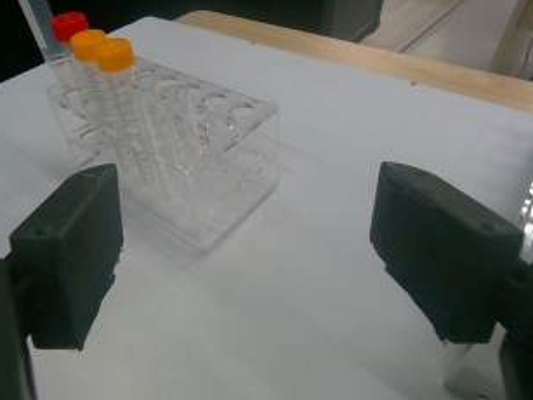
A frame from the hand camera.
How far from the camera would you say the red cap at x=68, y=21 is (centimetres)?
22.3 centimetres
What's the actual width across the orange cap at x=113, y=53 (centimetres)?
2.1 centimetres
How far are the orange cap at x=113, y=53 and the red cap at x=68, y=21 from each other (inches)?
2.0 inches
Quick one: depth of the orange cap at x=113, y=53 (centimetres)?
19.9 centimetres
